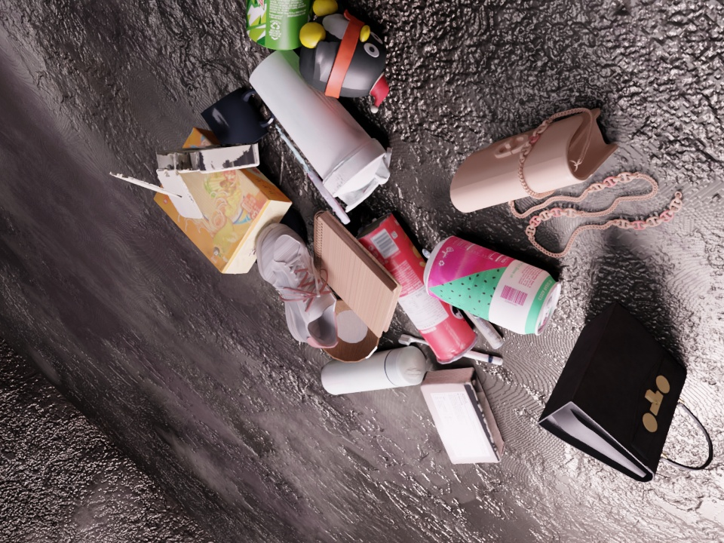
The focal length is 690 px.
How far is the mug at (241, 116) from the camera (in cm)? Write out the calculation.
Edges: (207, 125), (255, 92)
Physical size across the line of sight ≈ 8.7 cm
Apparent size = √((255 - 207)² + (125 - 92)²) = 58 px
Depth = focal length × physical size / apparent size = 690 × 8.7 / 58 = 103.5 cm
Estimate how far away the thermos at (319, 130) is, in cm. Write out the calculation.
Edges: (258, 65), (375, 189)
Physical size across the line of sight ≈ 22.8 cm
Apparent size = √((375 - 258)² + (189 - 65)²) = 170 px
Depth = focal length × physical size / apparent size = 690 × 22.8 / 170 = 92.5 cm
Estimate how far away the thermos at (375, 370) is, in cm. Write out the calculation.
Edges: (320, 378), (429, 364)
Physical size across the line of sight ≈ 19.7 cm
Apparent size = √((429 - 320)² + (378 - 364)²) = 110 px
Depth = focal length × physical size / apparent size = 690 × 19.7 / 110 = 123.6 cm
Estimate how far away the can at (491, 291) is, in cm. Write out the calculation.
Edges: (428, 258), (554, 312)
Physical size across the line of sight ≈ 18.2 cm
Apparent size = √((554 - 428)² + (312 - 258)²) = 137 px
Depth = focal length × physical size / apparent size = 690 × 18.2 / 137 = 91.7 cm
